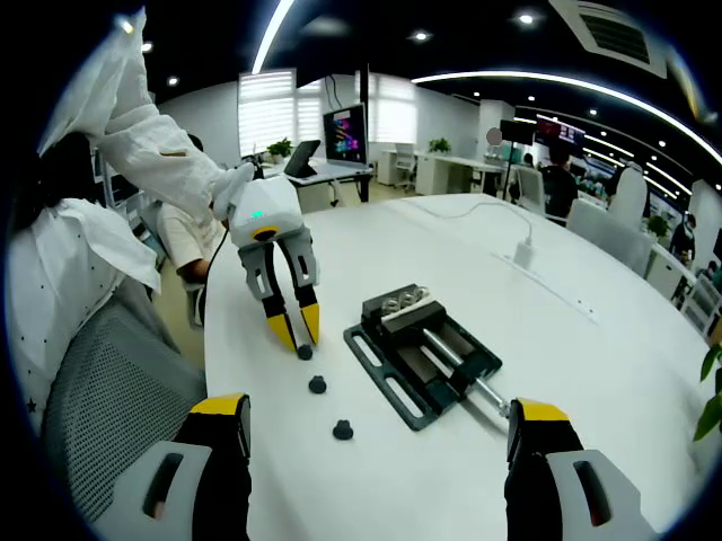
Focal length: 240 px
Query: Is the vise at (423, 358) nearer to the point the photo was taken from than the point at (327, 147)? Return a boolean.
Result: true
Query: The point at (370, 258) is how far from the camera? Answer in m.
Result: Its depth is about 0.460 m.
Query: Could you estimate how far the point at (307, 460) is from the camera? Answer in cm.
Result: Depth: 16.7 cm.
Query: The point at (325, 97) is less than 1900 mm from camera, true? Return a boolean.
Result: false
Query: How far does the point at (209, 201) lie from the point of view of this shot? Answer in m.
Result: Maybe 0.246 m.
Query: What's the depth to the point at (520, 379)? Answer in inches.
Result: It's 9.2 in away.
